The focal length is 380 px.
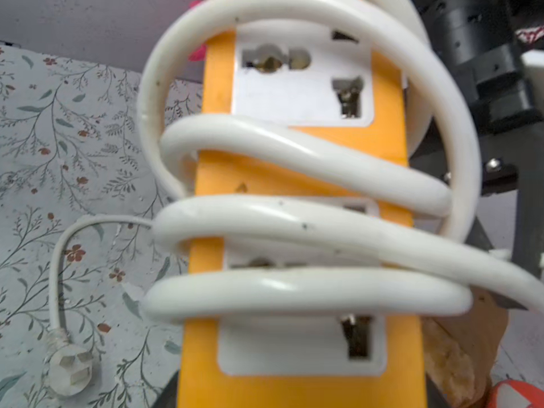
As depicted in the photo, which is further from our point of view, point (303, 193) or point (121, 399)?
point (121, 399)

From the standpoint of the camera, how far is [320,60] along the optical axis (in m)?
0.083

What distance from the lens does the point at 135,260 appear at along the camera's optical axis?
1.429ft

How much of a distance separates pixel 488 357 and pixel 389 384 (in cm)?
42.9

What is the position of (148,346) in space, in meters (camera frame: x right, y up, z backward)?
(-0.114, -0.124, -0.382)

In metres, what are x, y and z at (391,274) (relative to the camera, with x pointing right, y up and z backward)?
(0.023, -0.012, -0.071)

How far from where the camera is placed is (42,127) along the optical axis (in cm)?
50.4

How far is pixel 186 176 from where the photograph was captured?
0.296 feet

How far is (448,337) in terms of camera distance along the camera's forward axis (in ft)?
1.306

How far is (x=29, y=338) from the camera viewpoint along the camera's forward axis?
1.142ft

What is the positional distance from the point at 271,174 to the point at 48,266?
38.6 cm

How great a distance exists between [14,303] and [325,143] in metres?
0.384

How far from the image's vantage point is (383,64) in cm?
8.2

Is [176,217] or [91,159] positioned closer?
[176,217]

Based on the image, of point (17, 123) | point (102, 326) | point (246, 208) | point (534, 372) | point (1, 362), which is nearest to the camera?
point (246, 208)

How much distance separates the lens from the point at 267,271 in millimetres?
71

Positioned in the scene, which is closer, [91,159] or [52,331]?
[52,331]

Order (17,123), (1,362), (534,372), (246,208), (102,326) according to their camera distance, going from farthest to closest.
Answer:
(534,372) → (17,123) → (102,326) → (1,362) → (246,208)

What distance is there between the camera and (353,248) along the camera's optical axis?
0.070 m

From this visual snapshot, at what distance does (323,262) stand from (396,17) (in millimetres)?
51

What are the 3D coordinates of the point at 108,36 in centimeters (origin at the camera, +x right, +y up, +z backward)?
(-28.7, 27.9, -68.6)

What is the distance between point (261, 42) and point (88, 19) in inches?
27.56

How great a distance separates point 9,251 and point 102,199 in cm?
10.7
